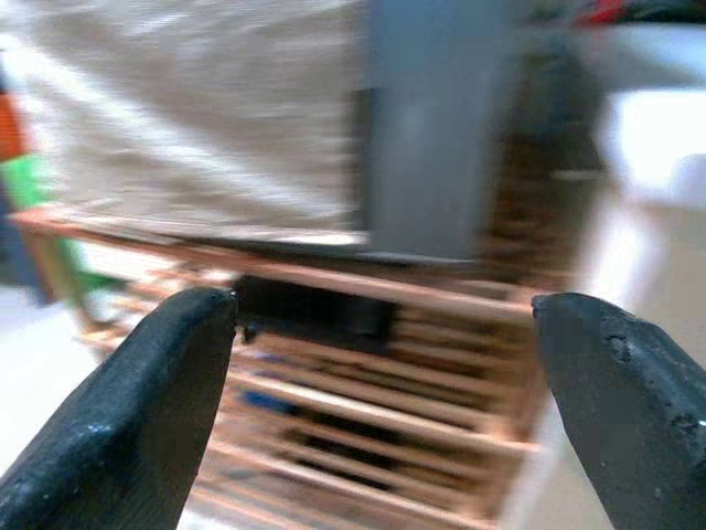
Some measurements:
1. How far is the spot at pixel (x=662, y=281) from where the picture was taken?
27.8 centimeters
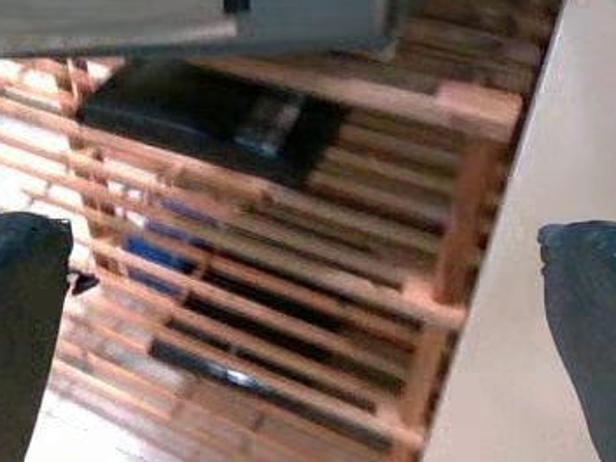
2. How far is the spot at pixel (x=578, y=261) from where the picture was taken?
9.5 centimeters
